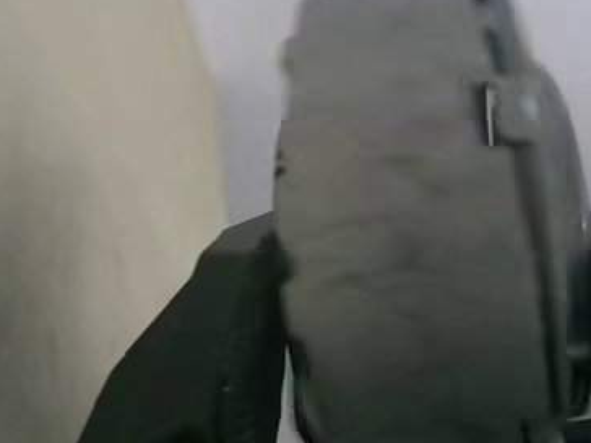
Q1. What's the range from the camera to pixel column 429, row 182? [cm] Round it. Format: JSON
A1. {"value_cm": 8}

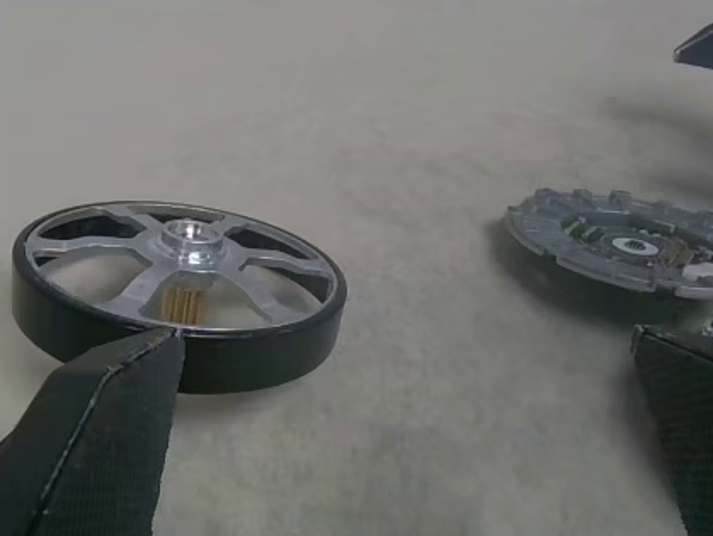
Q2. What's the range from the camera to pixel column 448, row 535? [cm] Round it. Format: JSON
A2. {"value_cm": 14}

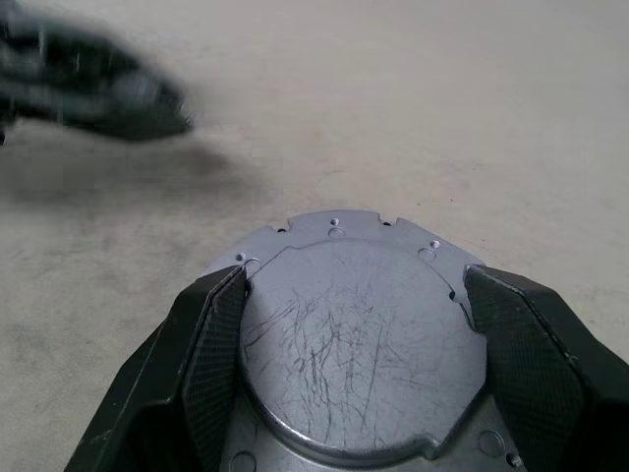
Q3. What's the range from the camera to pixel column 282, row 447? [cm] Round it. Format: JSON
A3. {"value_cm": 8}

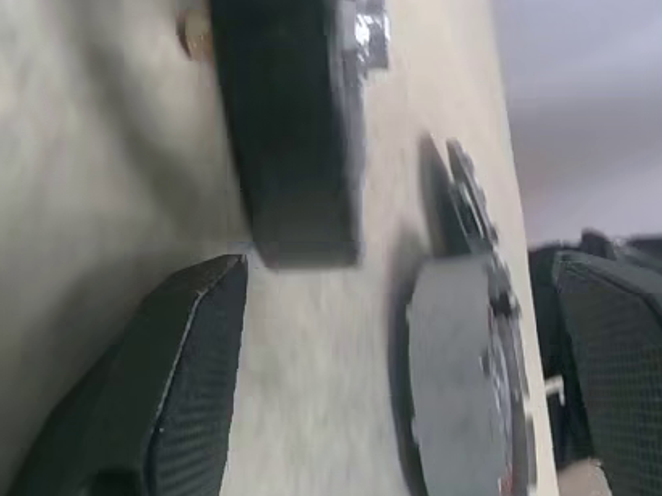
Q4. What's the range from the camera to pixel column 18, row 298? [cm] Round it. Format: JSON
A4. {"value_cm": 7}

